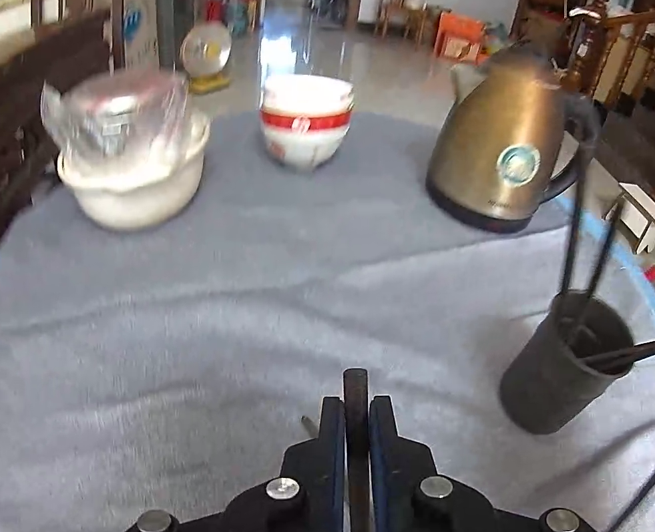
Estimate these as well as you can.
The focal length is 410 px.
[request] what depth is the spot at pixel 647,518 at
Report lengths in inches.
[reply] 8.7 in
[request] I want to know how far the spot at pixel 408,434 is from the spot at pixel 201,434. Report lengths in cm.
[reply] 15.6 cm
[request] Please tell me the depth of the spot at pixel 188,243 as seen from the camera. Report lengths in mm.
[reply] 418 mm
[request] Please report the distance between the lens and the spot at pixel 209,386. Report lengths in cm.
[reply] 30.2 cm
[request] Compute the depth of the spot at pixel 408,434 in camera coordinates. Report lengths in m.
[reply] 0.287 m
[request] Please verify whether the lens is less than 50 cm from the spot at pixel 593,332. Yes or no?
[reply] Yes
